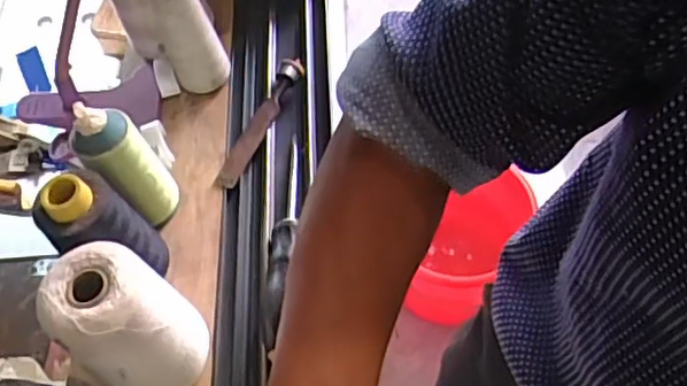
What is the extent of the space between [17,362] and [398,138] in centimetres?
48.0

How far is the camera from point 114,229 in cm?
42.3

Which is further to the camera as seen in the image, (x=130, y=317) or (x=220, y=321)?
(x=220, y=321)

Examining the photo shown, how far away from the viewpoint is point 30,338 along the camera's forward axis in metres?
0.731

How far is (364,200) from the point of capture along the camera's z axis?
1.202 ft

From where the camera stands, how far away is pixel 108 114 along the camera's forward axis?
44.1 centimetres

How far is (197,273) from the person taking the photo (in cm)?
49.1

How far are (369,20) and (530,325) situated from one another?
5.269 feet

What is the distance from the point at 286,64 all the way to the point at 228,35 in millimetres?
76

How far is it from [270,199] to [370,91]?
186 millimetres

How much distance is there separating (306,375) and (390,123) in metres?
0.132

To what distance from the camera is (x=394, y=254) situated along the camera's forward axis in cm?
37.4

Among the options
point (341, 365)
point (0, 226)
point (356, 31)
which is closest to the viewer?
point (341, 365)

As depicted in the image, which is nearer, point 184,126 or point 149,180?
point 149,180

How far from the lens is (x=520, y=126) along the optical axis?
33.1 centimetres

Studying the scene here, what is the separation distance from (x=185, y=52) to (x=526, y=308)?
0.316 meters

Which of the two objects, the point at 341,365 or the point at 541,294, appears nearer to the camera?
the point at 341,365

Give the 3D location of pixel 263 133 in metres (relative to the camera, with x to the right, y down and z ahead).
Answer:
(-0.063, -0.047, 0.545)

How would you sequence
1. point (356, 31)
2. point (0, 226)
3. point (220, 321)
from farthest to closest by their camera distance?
point (356, 31) → point (0, 226) → point (220, 321)

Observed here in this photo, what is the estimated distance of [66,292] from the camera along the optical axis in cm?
36.8

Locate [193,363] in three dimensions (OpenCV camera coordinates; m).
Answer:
(-0.094, 0.107, 0.433)

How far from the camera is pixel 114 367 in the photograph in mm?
382

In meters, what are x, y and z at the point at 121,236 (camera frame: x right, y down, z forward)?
(-0.137, 0.027, 0.427)
